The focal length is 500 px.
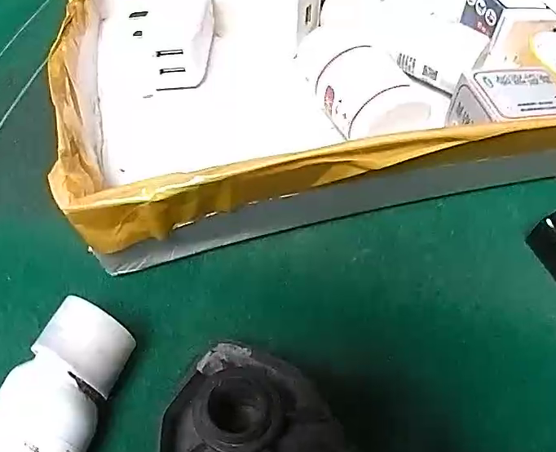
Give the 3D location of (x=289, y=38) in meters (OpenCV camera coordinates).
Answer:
(0.003, -0.094, 0.237)

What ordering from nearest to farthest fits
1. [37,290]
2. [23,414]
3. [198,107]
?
[23,414] < [37,290] < [198,107]

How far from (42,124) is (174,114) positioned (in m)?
0.073

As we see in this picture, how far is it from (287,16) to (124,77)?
8.5cm

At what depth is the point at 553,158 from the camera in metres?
0.188

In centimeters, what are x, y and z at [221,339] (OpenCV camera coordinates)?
(-2.0, 3.9, 17.0)

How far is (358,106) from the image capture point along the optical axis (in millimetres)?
186

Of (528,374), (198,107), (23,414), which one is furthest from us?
(198,107)

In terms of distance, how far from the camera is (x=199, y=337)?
0.559 feet

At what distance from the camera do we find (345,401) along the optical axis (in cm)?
15.6

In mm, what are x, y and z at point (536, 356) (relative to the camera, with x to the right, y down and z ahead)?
(95, 45, 163)

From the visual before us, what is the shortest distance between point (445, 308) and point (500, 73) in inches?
4.07

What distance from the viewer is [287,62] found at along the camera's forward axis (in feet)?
0.804

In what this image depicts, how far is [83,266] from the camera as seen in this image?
0.617 feet

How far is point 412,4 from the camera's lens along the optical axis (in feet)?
0.908

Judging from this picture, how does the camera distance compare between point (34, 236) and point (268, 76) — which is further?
point (268, 76)

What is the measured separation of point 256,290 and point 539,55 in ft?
0.556

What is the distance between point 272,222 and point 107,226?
2.35 inches

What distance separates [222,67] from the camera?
0.800 ft

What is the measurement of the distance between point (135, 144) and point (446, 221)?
0.449ft

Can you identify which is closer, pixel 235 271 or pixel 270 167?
pixel 270 167

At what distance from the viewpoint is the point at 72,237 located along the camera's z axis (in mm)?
196
